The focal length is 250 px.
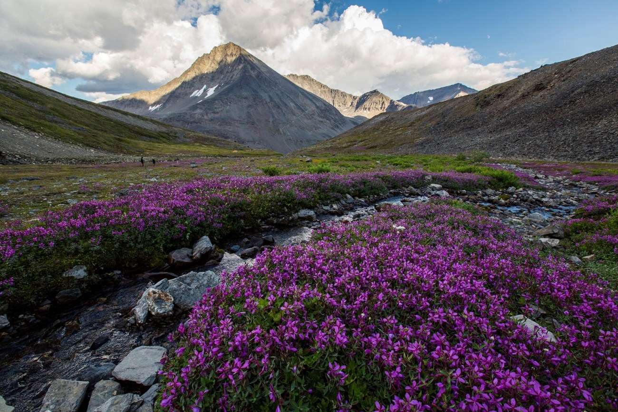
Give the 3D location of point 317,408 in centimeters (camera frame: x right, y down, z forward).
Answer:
(9, 220, 270)

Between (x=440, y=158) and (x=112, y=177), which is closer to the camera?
(x=112, y=177)

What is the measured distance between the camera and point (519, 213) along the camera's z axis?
1384 cm

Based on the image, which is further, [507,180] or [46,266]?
[507,180]

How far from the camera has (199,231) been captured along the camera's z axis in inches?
369

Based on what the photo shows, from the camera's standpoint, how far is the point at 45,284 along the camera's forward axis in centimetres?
631

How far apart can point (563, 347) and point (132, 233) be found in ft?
34.3

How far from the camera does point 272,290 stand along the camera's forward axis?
166 inches

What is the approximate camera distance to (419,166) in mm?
32094

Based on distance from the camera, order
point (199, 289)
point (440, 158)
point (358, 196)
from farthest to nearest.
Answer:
1. point (440, 158)
2. point (358, 196)
3. point (199, 289)

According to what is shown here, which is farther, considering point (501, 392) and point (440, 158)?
point (440, 158)

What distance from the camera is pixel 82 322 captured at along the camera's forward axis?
18.9 feet

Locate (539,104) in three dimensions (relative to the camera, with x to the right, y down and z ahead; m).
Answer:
(73.27, -32.36, 79.06)

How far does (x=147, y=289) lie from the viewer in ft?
21.3

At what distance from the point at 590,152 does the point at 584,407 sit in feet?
219

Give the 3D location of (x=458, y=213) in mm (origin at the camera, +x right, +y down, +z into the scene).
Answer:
(6153, 293, 10195)

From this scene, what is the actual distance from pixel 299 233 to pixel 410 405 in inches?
330

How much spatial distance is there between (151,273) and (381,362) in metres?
7.15

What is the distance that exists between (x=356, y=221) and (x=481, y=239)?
400 centimetres

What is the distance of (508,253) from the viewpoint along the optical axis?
630 cm

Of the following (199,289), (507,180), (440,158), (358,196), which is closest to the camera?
(199,289)

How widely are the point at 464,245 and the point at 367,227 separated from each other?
2.73 meters

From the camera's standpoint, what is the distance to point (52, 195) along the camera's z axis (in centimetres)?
1444
